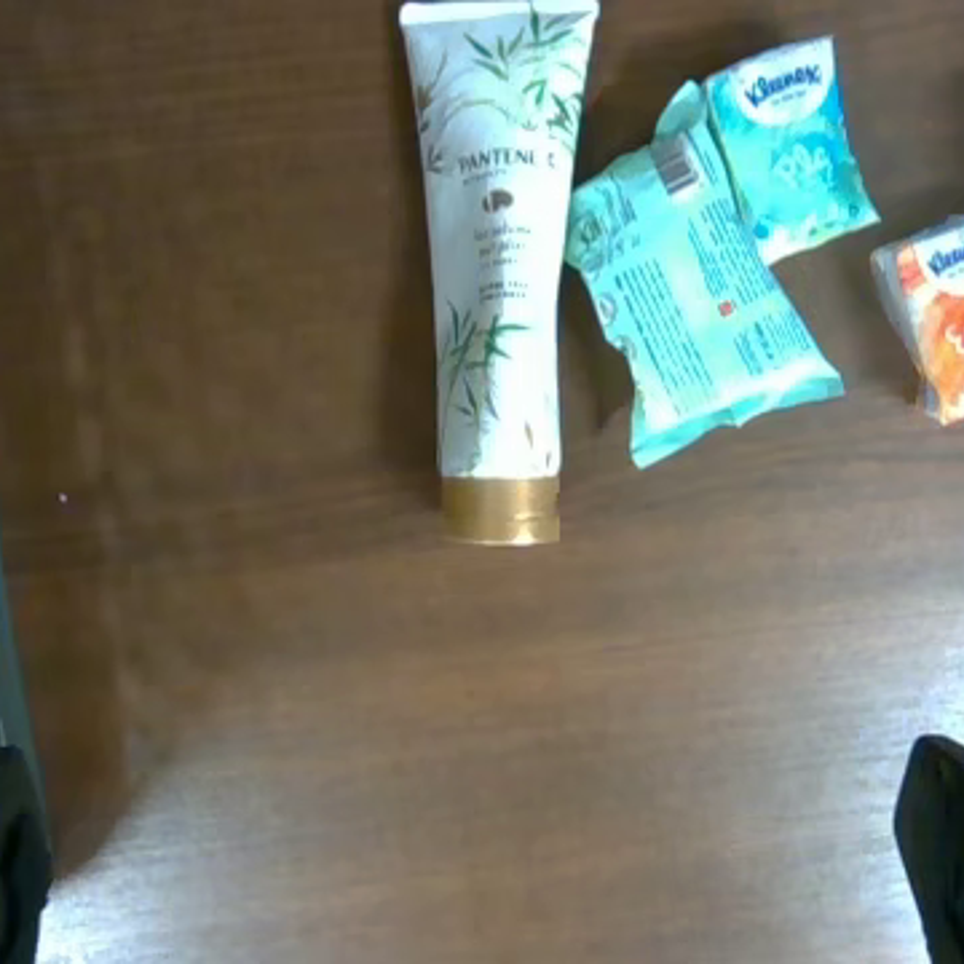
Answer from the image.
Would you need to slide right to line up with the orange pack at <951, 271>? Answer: yes
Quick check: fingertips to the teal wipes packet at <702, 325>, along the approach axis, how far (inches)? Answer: 9.8 inches
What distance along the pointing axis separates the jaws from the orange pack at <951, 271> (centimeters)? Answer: 26.9 centimeters
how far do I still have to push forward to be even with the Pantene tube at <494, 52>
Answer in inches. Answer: 11.7 inches
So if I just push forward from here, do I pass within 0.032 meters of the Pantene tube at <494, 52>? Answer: no
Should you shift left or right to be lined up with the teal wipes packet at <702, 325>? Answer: right
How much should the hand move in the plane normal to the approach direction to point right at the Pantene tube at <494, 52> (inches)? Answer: right by 0.3 inches, up by 2.9 inches
